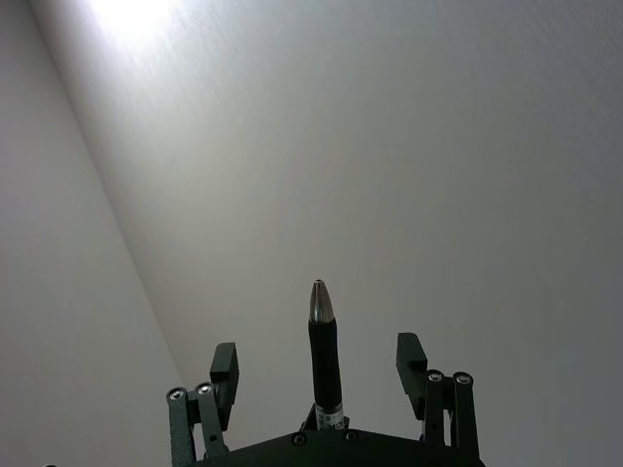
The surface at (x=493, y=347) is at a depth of 30.2 cm.
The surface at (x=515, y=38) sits 25.8 cm from the camera.
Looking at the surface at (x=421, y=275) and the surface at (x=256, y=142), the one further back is the surface at (x=256, y=142).
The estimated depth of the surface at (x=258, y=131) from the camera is 46.3 cm.
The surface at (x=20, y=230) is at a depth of 74.1 cm.
